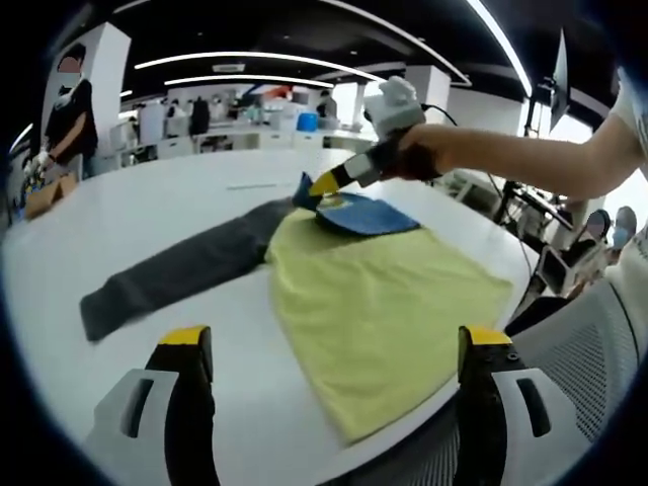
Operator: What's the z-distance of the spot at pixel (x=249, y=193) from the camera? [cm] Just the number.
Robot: 48.4
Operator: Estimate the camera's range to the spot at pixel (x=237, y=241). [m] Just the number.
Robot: 0.314
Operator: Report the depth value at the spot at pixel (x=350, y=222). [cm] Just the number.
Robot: 39.1
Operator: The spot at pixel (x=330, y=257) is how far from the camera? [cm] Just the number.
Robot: 30.6
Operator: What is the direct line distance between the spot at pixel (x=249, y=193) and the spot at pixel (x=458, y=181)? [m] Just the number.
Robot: 2.528
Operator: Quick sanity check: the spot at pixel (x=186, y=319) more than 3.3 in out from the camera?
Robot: Yes
